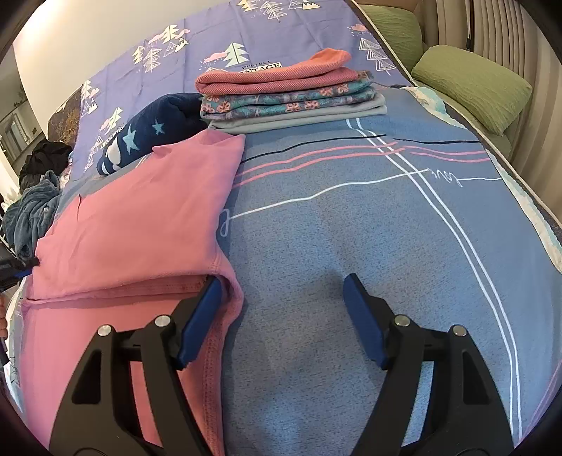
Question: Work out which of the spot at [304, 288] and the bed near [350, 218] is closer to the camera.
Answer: the spot at [304, 288]

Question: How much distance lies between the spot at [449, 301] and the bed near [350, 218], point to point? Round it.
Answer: 9 centimetres

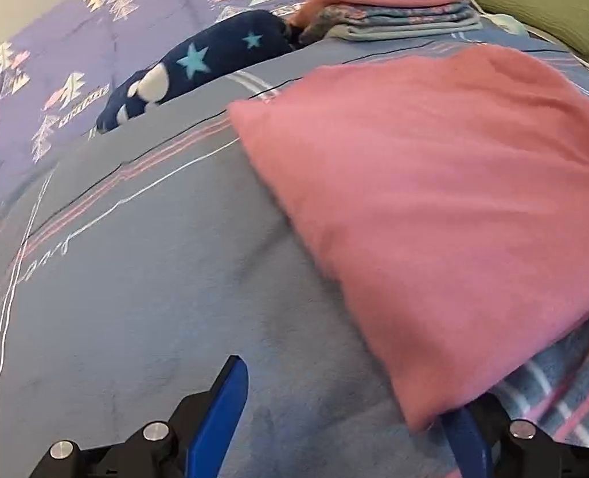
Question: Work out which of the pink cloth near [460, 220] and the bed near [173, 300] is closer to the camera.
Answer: the pink cloth

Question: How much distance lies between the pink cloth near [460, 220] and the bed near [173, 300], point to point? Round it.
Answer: 13 centimetres

